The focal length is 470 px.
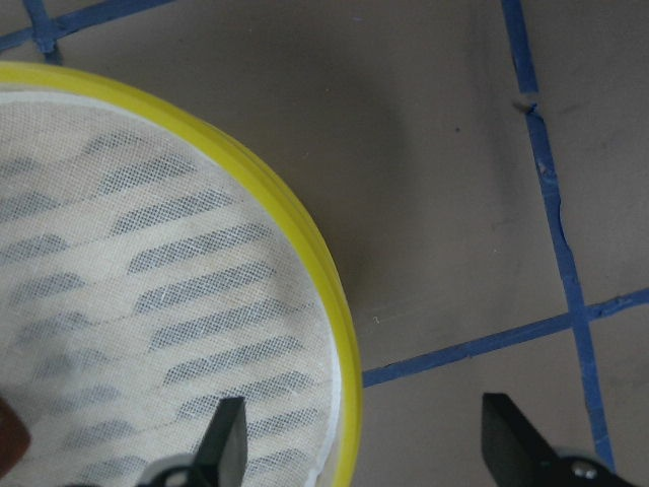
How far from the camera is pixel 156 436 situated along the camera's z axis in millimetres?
237

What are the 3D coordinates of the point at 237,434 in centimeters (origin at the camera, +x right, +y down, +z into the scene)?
(-2.7, 5.6, 13.5)

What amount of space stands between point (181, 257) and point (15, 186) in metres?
0.077

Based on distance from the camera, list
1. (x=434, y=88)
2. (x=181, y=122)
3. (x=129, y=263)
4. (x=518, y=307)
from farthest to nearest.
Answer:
(x=518, y=307) > (x=434, y=88) > (x=129, y=263) > (x=181, y=122)

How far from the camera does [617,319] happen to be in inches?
11.03

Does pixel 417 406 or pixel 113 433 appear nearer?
pixel 113 433

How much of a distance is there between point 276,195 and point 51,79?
90 millimetres

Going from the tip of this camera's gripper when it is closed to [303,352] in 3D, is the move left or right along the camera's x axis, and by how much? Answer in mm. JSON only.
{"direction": "left", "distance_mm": 24}

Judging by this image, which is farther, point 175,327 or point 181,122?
point 175,327

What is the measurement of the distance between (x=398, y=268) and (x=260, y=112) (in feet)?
0.384

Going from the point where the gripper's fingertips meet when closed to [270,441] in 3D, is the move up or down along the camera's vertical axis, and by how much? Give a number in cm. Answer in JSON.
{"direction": "down", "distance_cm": 3.8}

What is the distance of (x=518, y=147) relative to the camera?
0.262 metres

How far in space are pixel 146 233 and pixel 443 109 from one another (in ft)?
0.552

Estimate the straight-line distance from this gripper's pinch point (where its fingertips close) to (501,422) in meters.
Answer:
0.047

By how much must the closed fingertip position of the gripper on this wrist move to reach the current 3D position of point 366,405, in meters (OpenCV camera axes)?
(0.011, 0.041, 0.128)

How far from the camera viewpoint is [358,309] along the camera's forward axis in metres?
0.276

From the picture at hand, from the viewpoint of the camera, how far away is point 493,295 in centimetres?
27.6

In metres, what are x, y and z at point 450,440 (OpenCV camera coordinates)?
(0.075, 0.125, 0.292)

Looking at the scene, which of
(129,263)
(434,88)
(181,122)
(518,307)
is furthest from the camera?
(518,307)

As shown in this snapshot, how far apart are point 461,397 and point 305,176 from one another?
0.539 feet

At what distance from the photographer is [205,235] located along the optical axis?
0.221 m

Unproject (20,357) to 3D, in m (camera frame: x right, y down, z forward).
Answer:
(-0.151, 0.057, 0.227)

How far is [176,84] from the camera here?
251mm

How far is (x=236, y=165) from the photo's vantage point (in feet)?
0.584

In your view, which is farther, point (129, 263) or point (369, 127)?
point (369, 127)

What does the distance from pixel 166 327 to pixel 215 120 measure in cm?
11.2

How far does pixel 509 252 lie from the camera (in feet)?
0.893
